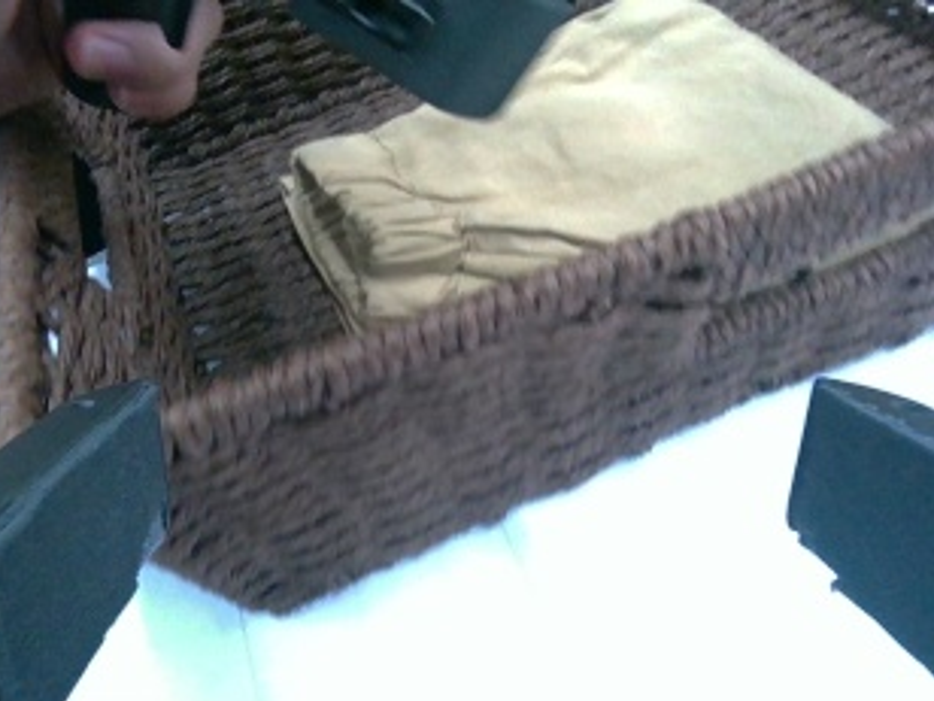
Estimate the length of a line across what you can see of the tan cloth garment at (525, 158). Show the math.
Real span: about 22.2 cm
Endpoints: (306, 246), (785, 55)
Span in the image = sqrt((785 - 306)^2 + (246 - 55)^2) = 516 px
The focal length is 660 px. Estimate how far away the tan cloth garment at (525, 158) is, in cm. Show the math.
Distance = focal length * real span / span in the image = 660 * 22.2 / 516 = 28.4 cm
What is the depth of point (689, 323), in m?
0.15
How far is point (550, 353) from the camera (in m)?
0.14
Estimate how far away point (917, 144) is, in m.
0.13
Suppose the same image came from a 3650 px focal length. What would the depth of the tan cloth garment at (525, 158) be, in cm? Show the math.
Distance = focal length * real span / span in the image = 3650 * 22.2 / 516 = 157.0 cm
